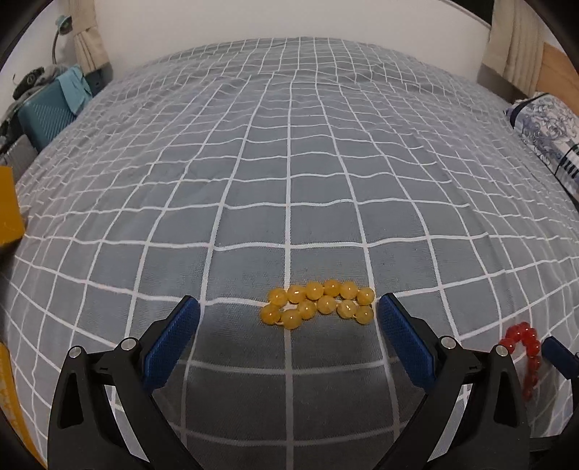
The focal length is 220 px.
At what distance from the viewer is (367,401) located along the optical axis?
0.256 feet

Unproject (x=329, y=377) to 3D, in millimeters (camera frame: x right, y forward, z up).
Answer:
(19, 87, -65)

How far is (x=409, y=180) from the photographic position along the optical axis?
0.18 metres

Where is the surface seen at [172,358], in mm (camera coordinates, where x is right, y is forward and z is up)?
(-48, 73, -50)

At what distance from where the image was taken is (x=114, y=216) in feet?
0.50

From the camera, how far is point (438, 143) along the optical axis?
9.90 inches

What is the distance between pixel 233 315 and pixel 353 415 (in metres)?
0.08

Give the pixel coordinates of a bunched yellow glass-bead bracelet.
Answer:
[318, 303]

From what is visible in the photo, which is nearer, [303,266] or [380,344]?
[380,344]

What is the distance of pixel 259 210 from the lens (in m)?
0.15

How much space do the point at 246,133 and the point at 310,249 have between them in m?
0.18

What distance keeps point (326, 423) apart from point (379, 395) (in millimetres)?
28

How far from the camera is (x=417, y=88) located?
428 mm

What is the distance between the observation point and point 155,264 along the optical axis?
124 mm

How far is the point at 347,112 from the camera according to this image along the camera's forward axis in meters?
0.29

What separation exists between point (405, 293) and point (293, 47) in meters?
0.77

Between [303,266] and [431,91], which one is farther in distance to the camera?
[431,91]

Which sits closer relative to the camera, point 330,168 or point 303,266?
point 303,266
